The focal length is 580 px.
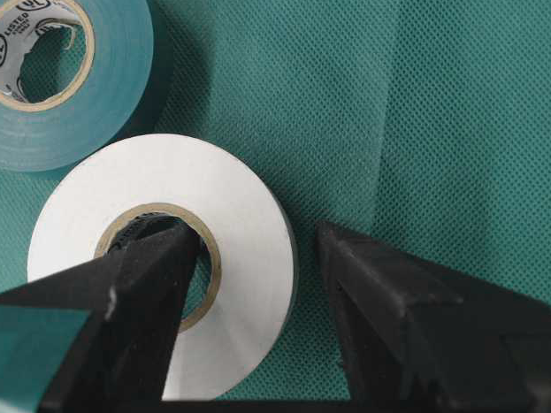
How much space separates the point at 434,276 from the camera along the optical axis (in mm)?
105

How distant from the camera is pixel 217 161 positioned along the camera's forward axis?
0.16 m

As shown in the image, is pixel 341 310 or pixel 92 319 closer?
pixel 92 319

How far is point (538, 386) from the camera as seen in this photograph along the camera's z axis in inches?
3.10

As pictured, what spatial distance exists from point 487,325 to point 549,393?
12 mm

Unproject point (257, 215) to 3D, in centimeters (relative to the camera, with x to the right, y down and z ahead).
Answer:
(-0.5, 0.2, 15.4)

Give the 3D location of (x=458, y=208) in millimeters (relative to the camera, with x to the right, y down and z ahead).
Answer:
(53, 1, 168)

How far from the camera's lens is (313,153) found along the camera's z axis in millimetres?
175

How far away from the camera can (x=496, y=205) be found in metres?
0.17

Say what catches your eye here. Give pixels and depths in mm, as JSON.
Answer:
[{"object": "teal roll", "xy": [42, 76], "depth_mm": 187}]

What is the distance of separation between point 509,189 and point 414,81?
42mm

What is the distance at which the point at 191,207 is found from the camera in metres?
0.16

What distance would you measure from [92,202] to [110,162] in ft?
0.04

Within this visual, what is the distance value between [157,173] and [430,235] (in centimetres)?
8.0

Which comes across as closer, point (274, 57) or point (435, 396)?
point (435, 396)

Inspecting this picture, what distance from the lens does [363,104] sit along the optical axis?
0.17 metres

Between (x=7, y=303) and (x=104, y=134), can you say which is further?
(x=104, y=134)

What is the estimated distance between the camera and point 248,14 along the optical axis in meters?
0.18
